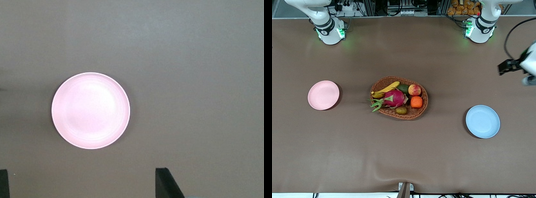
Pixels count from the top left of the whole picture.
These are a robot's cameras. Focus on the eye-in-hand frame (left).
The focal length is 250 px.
width (the pink plate at pixel (91, 111)) (cm)	19.9
the pink plate at pixel (91, 111) distance from lens (cm)	64.3
